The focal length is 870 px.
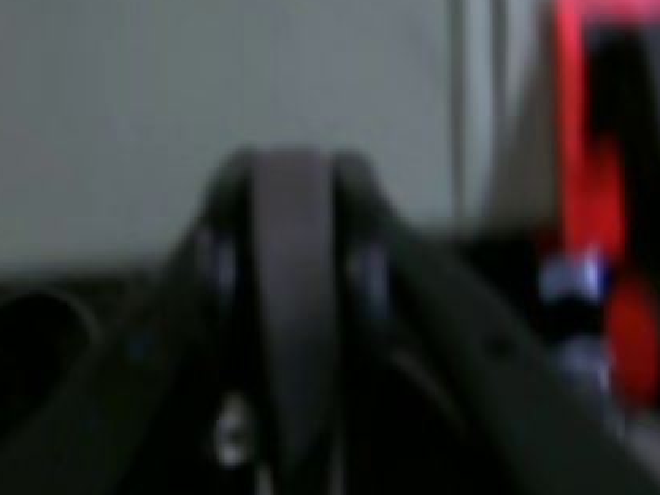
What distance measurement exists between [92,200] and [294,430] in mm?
89

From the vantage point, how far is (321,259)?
0.335 ft

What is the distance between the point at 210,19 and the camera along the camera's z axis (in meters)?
0.173

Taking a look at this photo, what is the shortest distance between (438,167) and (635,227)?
39 millimetres

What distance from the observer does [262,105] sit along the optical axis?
0.569 ft

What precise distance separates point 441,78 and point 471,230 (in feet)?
0.100

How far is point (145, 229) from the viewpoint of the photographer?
0.570 feet

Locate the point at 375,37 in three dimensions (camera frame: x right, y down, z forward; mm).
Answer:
(9, -41, 173)

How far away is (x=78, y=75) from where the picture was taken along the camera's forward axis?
0.567 feet

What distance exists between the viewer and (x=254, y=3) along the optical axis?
0.173 meters

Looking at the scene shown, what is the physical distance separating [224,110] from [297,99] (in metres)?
0.015

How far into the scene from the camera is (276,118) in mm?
173

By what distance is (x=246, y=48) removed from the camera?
0.569 feet

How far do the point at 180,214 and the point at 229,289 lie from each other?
0.246 ft

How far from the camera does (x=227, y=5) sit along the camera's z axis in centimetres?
17.3

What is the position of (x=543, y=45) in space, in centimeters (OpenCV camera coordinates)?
(4.2, -3.9, 17.2)

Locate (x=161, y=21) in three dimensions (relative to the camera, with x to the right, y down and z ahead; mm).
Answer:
(-33, -44, 173)

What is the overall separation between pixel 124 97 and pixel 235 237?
0.078m
